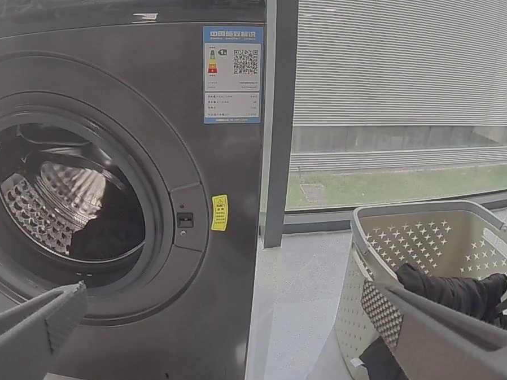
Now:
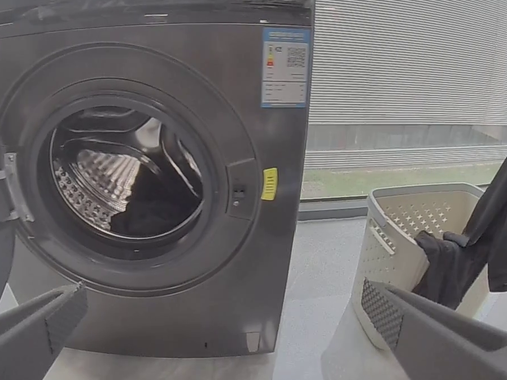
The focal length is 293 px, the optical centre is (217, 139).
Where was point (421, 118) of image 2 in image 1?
[417, 124]
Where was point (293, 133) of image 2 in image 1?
[247, 151]
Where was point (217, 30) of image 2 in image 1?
[147, 32]
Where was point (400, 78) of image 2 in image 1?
[393, 82]
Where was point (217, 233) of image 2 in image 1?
[166, 264]
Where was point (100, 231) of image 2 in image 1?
[50, 254]
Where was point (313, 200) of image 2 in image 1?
[303, 211]
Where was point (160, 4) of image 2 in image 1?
[80, 4]
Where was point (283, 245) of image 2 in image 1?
[241, 276]
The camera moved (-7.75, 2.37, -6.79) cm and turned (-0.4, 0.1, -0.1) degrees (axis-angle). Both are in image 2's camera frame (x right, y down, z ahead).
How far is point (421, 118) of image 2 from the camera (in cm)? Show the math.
Match in image 1: (417, 124)
Lens distortion: too large to triangulate
Depth by eye ≈ 111.5 cm
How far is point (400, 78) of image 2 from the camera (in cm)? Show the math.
Match in image 1: (393, 82)
Lens distortion: too large to triangulate
Depth by eye ≈ 105.5 cm
